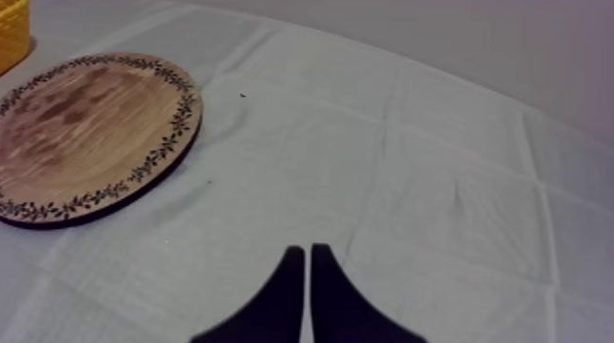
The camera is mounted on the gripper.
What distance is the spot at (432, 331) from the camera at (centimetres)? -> 26.7 cm
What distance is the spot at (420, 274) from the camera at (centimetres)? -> 30.6 cm
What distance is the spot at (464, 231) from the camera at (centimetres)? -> 34.7 cm
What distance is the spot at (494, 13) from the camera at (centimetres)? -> 49.7 cm
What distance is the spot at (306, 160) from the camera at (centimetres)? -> 37.3 cm
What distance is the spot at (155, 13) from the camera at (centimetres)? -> 55.2 cm
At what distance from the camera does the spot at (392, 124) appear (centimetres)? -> 44.2 cm
